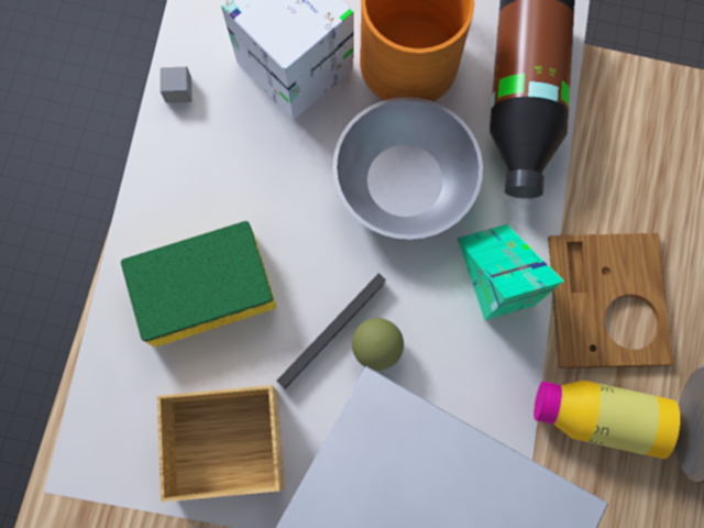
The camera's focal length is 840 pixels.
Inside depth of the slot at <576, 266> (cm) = 0.7
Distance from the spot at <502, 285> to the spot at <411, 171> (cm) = 14.5
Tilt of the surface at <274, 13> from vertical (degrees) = 90
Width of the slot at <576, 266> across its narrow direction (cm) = 1.3
